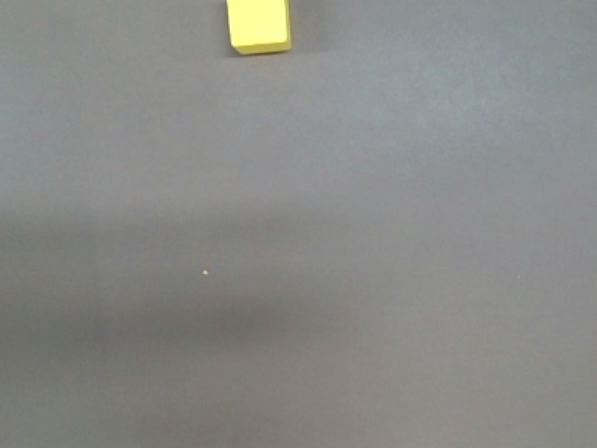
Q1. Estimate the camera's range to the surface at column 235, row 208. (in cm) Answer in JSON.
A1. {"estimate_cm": 58.4}

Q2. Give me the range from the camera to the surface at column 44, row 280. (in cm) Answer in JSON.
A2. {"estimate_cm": 61.0}

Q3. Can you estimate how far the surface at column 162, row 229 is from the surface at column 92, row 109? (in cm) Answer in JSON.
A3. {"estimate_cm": 13.4}

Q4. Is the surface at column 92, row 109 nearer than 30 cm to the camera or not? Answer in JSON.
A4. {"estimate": false}

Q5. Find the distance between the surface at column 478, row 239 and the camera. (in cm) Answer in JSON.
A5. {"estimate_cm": 56.8}

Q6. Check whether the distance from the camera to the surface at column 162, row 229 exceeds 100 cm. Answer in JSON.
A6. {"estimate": false}

